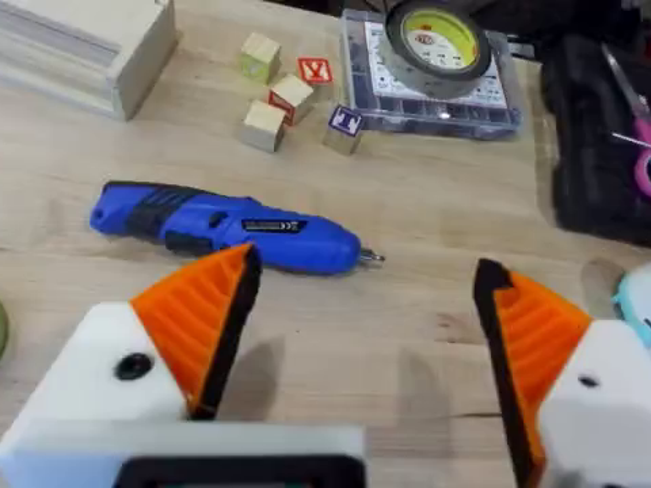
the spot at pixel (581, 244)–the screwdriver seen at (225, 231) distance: 35.6 cm
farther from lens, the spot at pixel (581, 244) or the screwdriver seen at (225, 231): The spot at pixel (581, 244)
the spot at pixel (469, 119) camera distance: 48.8 cm
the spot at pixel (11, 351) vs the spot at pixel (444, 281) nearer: The spot at pixel (11, 351)
